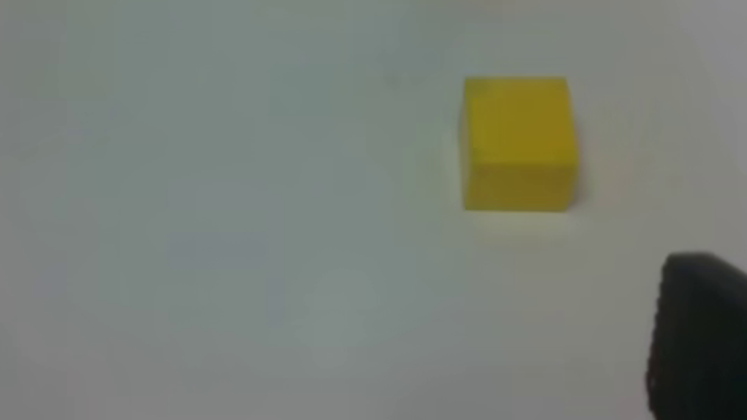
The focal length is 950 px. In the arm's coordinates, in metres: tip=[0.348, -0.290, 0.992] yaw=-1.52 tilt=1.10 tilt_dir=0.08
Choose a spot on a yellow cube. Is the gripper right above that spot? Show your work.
Yellow cube: pixel (517, 126)
Where the gripper would land: below the picture
Error right in the picture ≈ 0.086 m
Error up in the picture ≈ 0.154 m
Picture right, in the arm's axes = (cos(yaw), sin(yaw)) = (cos(-1.52), sin(-1.52)) = (0.051, -0.999)
Picture up, in the arm's axes = (-sin(yaw), cos(yaw)) = (0.999, 0.051)
Move = error right × picture right + error up × picture up = 0.086 × (0.051, -0.999) + 0.154 × (0.999, 0.051) = (0.158, -0.078) m
Goal = tip + move = (0.348, -0.290) + (0.158, -0.078) = (0.506, -0.368) m
Distance to move = √(0.158² + (-0.078)²) = 0.176 m
Lined up (within 0.02 m)? 0.176 ≥ 0.02, so no
